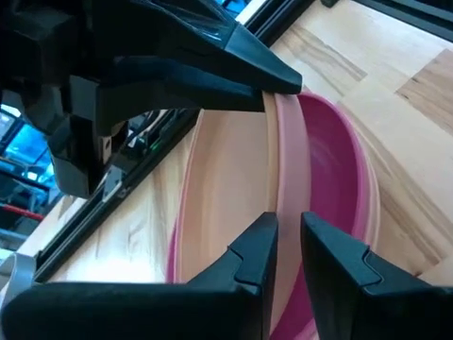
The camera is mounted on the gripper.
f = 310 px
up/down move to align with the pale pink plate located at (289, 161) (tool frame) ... Up 1.9 centimetres
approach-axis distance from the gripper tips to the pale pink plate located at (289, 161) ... 1.6 centimetres
